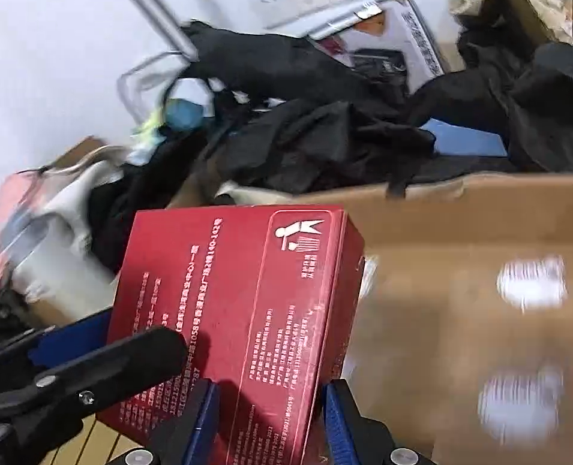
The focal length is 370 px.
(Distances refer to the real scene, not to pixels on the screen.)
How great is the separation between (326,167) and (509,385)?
331mm

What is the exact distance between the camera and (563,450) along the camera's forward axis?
0.505 feet

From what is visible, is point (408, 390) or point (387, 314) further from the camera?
point (387, 314)

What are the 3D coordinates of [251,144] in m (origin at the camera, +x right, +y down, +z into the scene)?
(-0.048, -0.127, 0.517)

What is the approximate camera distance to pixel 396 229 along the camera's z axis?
328 millimetres

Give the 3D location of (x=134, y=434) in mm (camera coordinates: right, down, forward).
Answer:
(-63, 82, 127)

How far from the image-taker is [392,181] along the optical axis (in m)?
0.45

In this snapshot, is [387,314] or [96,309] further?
[96,309]

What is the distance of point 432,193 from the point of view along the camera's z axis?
0.972 ft

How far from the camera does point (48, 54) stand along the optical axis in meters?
0.91

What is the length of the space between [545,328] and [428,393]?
0.10m

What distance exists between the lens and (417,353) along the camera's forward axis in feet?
0.85

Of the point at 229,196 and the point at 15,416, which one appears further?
the point at 229,196

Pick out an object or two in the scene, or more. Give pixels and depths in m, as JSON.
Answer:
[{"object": "open cardboard box", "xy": [517, 259], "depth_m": 0.271}]

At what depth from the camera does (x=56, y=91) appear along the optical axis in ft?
3.32

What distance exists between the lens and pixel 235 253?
132 mm

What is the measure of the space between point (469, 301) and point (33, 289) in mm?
820

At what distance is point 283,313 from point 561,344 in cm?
22.6
